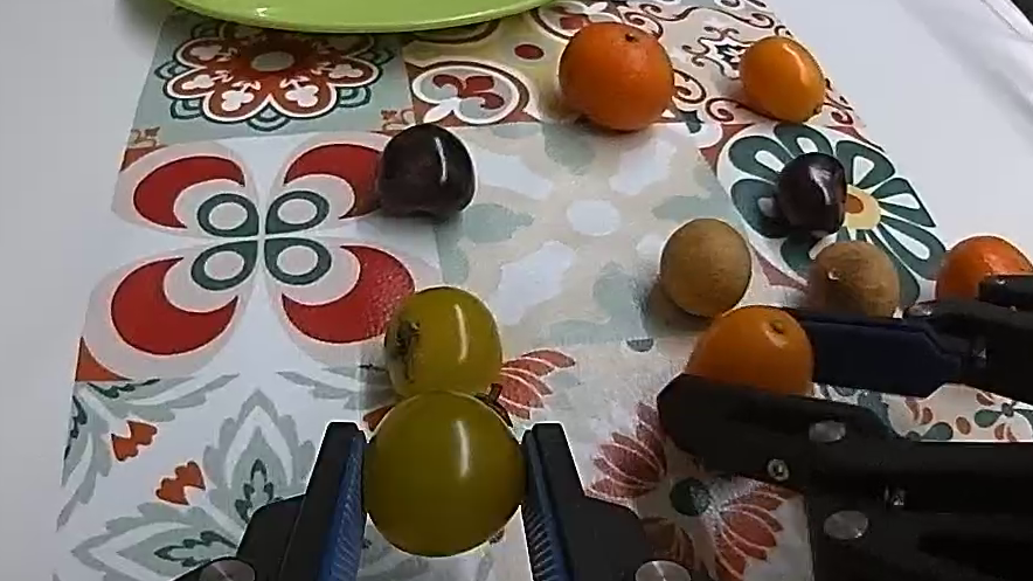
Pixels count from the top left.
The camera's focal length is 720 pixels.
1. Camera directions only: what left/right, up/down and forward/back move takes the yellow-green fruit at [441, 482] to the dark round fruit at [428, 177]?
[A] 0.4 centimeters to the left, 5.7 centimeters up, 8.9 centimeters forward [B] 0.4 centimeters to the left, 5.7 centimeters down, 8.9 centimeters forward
A
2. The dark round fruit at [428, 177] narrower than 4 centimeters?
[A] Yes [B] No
A
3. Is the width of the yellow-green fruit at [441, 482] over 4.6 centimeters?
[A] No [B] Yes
A
